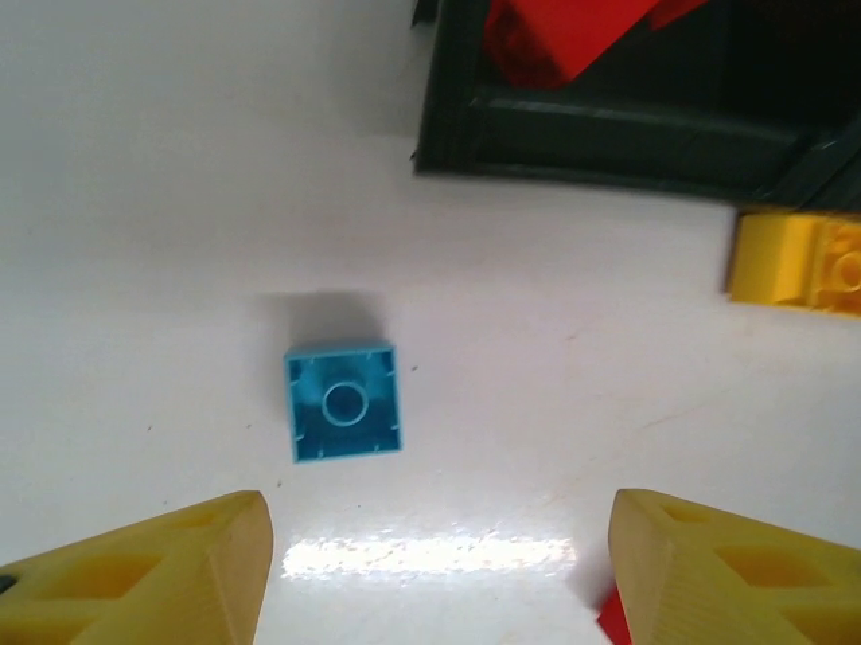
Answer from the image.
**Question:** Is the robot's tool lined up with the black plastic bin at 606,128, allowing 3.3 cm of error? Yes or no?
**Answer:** no

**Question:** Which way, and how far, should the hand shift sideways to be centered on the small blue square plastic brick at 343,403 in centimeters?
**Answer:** The side-to-side move that centers the gripper on the small blue square plastic brick at 343,403 is 2.8 cm left.

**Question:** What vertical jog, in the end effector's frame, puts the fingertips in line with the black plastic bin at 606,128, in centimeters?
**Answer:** The up/down offset of the black plastic bin at 606,128 from the tool axis, in the tool frame, is 5.8 cm up.

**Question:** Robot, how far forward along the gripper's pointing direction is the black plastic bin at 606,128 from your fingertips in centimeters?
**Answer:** Counting only the direction the gripper points, the black plastic bin at 606,128 is ahead of the jaw tips by 7.7 cm.

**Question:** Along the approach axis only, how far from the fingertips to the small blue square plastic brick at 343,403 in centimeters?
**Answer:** Depth-wise, along the approach, the small blue square plastic brick at 343,403 lies in front of the fingers by 5.9 cm.

